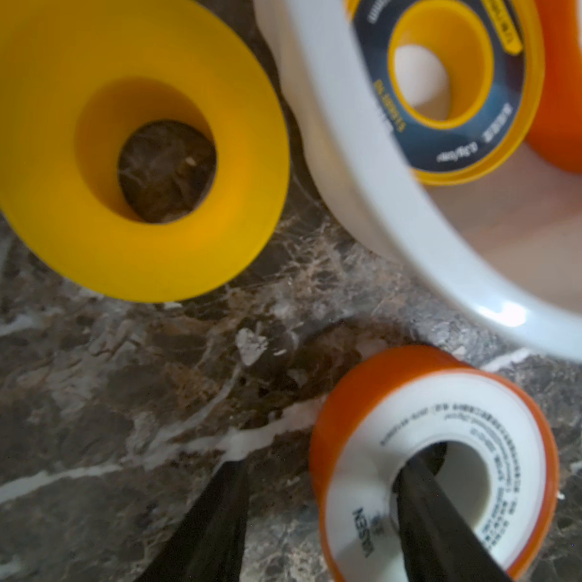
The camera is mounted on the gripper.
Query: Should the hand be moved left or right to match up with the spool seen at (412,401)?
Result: Right, no doubt.
